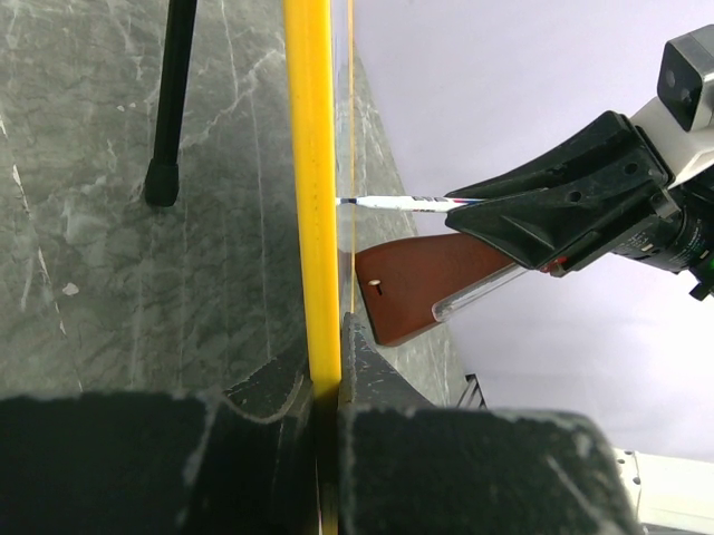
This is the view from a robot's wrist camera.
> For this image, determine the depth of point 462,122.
72.7cm.
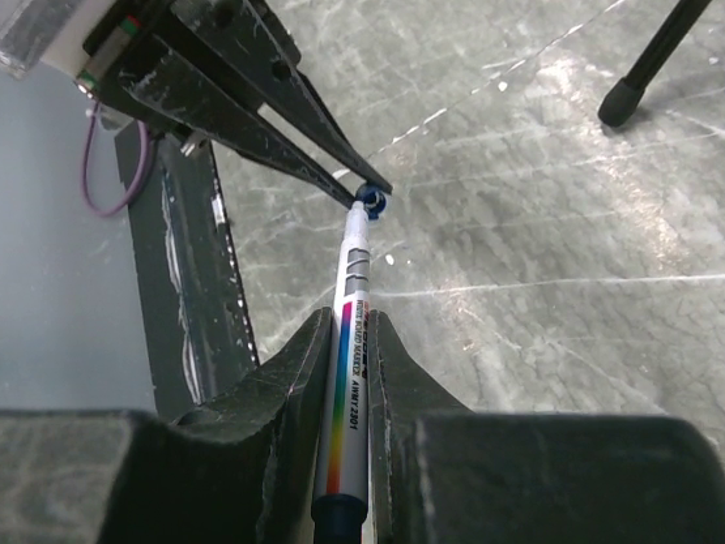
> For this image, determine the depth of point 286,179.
43.2cm.
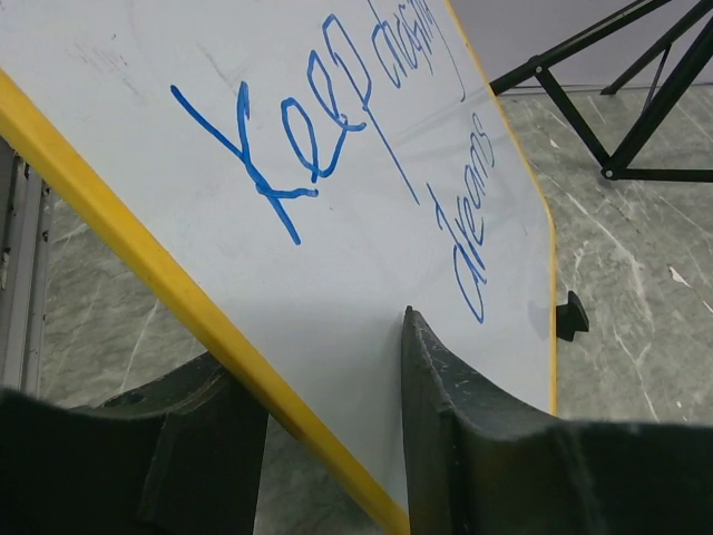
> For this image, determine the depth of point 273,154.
12.2cm.
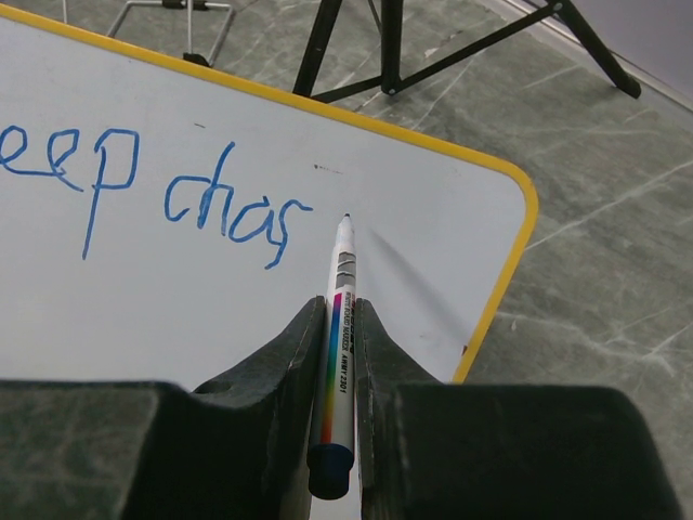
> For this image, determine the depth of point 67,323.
26.5cm.
